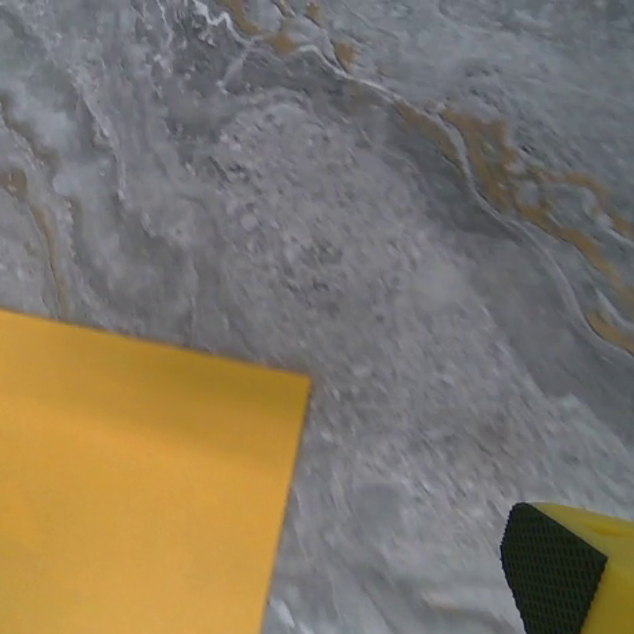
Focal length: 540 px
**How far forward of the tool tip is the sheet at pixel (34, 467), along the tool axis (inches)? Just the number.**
1.8

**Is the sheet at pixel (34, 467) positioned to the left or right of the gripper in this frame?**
left

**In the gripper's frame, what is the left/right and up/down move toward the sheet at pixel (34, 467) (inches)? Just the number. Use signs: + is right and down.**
(-2.2, 0.9)

